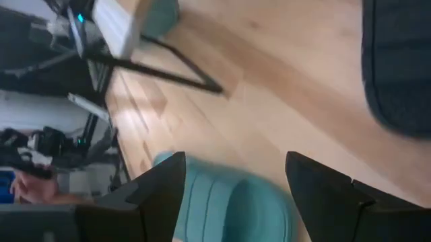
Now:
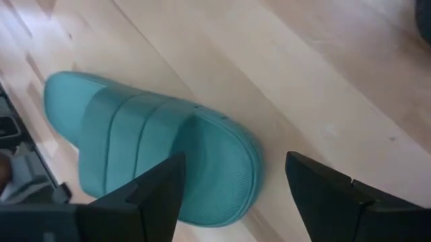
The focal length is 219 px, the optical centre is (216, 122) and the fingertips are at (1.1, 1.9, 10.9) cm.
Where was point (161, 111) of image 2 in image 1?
[225, 174]
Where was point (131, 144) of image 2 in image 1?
[203, 204]
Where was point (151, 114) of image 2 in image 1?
[217, 177]
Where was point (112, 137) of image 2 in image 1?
[192, 197]
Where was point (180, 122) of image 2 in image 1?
[234, 182]
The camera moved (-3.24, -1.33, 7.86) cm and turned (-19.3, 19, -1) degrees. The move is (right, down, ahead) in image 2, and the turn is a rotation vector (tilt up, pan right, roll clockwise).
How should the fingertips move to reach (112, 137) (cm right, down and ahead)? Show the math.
Match in image 1: (192, 197)
Lens distortion: small, but the shift is too small to rely on once the turn is undone
Depth ≈ 16.1 cm
Right of the camera = (x - centre x) · depth / focal length = (112 - 216) · 16.1 / 219 = -7.6 cm
Down from the camera = (y - centre y) · depth / focal length = (137 - 122) · 16.1 / 219 = 1.1 cm
From the fingertips = (right, down, depth) - fingertips = (-7.6, 1.1, 16.1) - (1.1, 1.9, 10.9) = (-8.7, -0.8, 5.2) cm
Between the fingers? no
